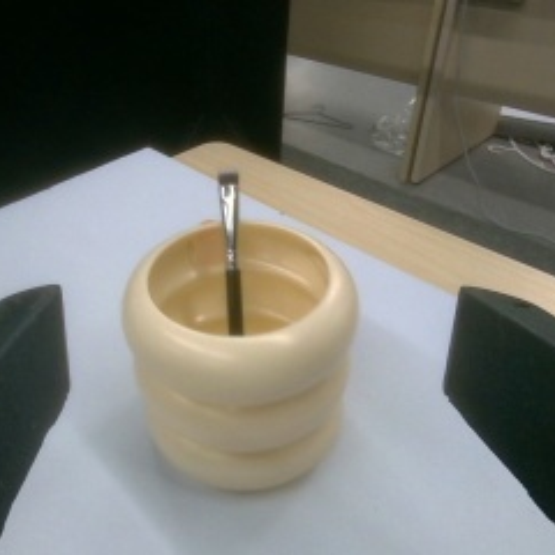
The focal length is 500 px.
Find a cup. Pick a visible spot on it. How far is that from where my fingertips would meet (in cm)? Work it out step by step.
Where the fingertips would meet: at (249, 306), depth: about 11.2 cm
Cup: at (241, 391), depth: about 19.1 cm
Ahead = object depth - fingertip depth = 19.1 - 11.2 = 7.9 cm
Right of the fingertips: about 0.3 cm
Down from the fingertips: about 3.7 cm
Distance = sqrt(ahead^2 + right^2 + down^2) = sqrt(7.9^2 + 0.3^2 + 3.7^2) = 8.7 cm
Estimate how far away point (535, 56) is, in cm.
137.3
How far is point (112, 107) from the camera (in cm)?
95.6
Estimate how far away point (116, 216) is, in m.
0.45
